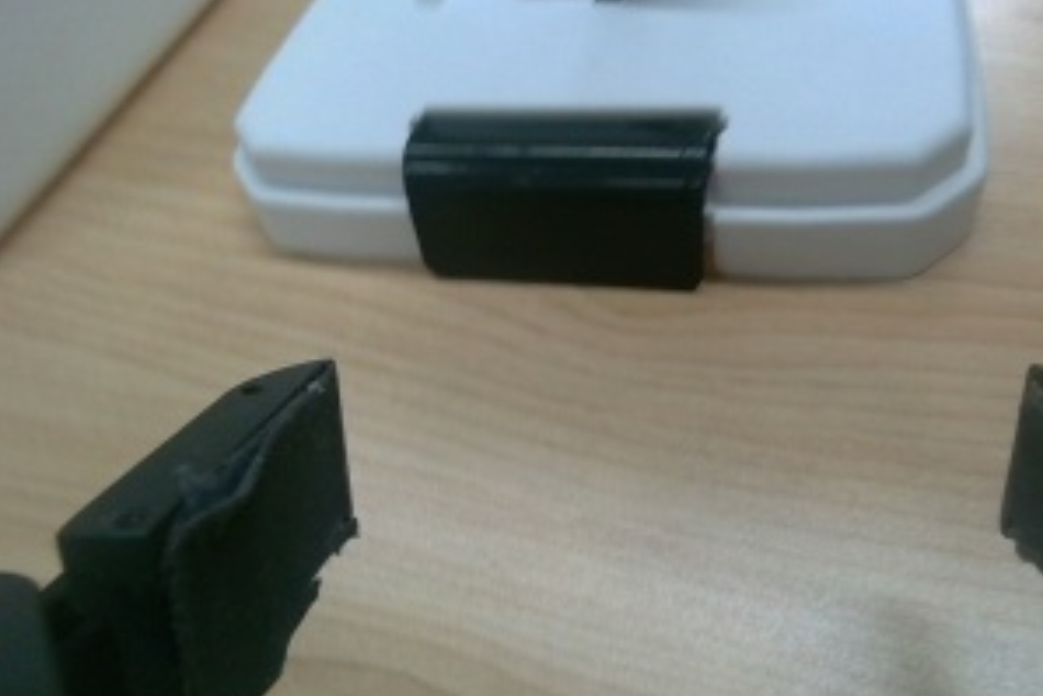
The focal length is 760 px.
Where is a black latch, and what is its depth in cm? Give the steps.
Position in the image: (561, 197)
Edges: (407, 201), (705, 201)
Span in the image = 705 - 407 = 298 px
Physical span ~ 6.7 cm
Distance from the camera = focal length * physical span / span in the image = 760 * 6.7 / 298 = 17.1 cm
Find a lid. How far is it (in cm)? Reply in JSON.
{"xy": [778, 92], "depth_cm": 16.6}
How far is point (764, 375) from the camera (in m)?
0.160
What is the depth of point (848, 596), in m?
0.132
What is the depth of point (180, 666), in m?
0.062
